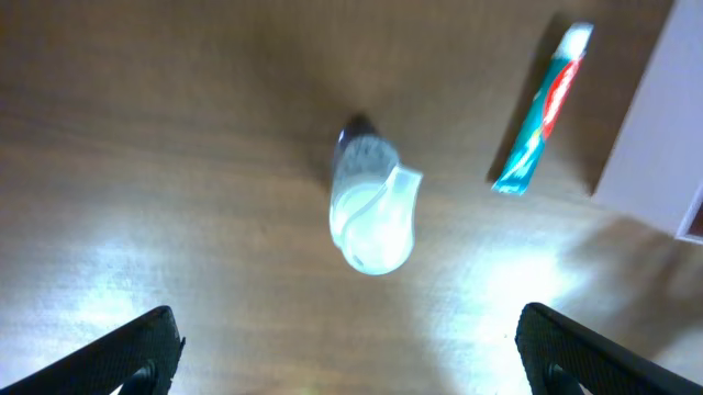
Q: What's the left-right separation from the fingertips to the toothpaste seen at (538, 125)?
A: 16.2 cm to the right
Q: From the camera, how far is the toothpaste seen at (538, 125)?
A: ~30.8 cm
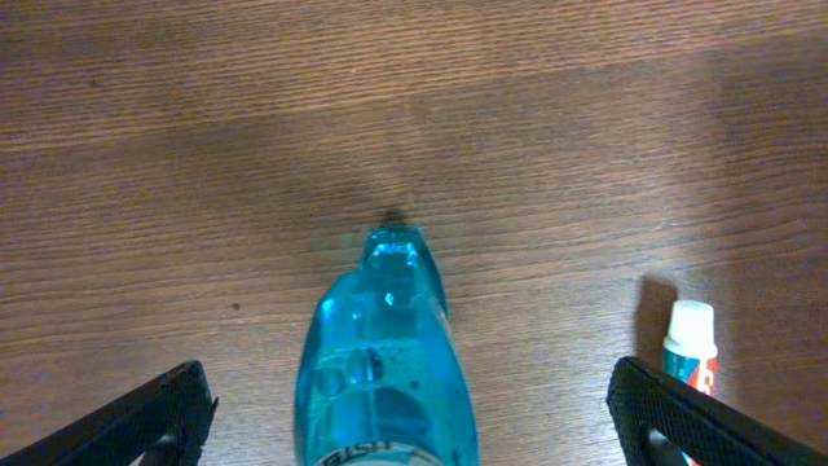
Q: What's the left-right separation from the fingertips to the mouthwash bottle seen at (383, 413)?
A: 0.5 cm to the left
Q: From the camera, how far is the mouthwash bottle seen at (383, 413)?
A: ~7.5 cm
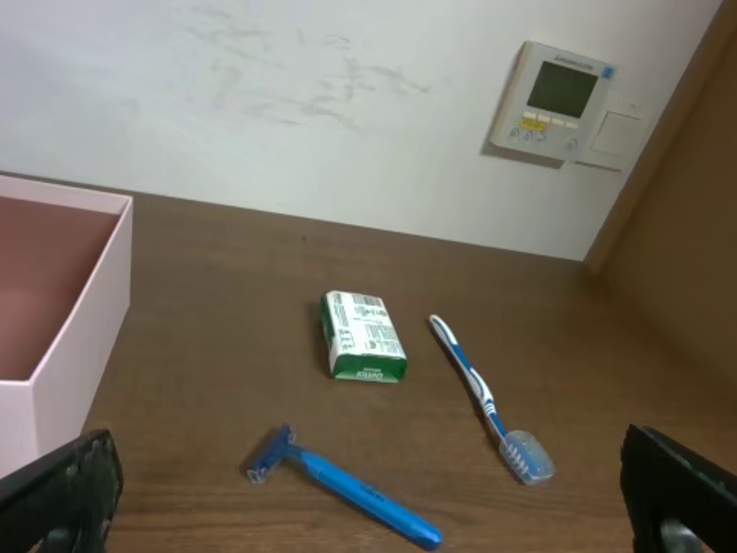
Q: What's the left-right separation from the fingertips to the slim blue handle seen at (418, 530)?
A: 3.3 cm to the right
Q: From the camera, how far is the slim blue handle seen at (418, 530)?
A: ~27.5 cm
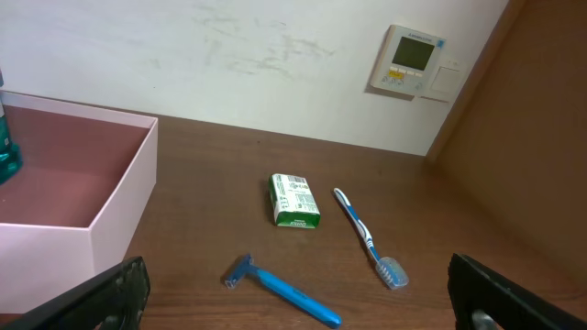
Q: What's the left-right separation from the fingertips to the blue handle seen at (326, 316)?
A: 3.3 cm to the right
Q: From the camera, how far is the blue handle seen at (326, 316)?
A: ~27.5 cm
